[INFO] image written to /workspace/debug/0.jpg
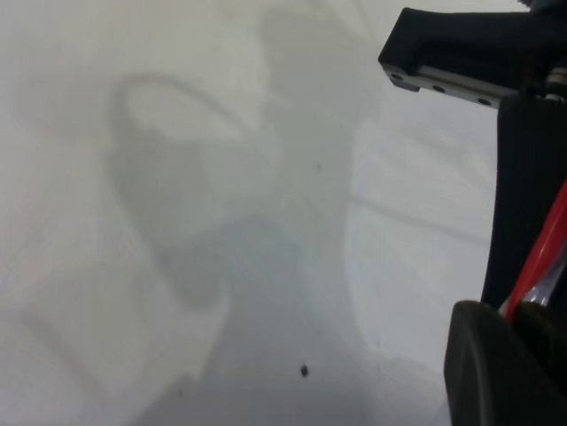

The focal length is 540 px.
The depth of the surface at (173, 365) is 8 inches.
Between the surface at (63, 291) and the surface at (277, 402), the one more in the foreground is the surface at (63, 291).
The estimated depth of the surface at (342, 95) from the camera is 12 inches.
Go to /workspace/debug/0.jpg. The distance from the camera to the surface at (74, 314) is 8 inches.
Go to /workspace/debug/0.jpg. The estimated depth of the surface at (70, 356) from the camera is 7 inches.
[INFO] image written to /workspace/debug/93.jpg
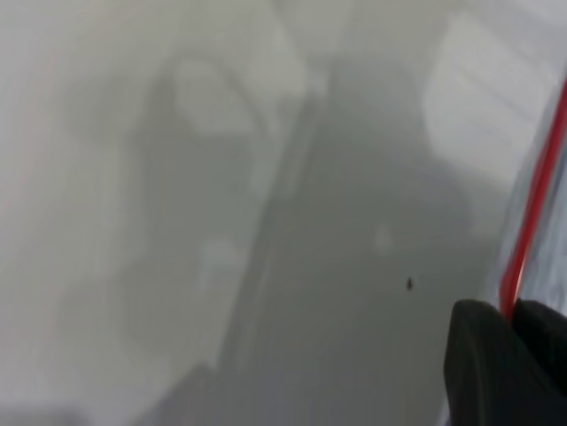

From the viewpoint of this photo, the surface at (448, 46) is 14 inches away.
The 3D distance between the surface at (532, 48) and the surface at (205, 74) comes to 10 inches.
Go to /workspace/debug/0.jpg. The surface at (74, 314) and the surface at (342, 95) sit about 8 inches from each other.
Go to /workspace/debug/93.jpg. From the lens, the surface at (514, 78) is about 15 inches away.
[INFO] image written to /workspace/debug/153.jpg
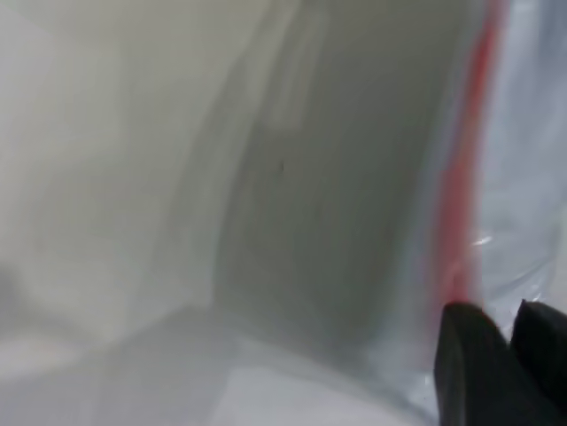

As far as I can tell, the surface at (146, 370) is 7 inches from the camera.
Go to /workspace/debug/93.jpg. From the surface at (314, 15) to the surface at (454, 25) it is 5 inches.
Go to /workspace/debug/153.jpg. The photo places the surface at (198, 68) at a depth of 7 inches.
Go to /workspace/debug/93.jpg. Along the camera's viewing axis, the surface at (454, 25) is 14 inches out.
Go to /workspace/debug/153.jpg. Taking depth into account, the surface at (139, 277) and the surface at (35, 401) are 2 inches apart.
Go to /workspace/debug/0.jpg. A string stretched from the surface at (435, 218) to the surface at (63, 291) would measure 8 inches.
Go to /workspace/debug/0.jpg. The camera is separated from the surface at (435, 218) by 13 inches.
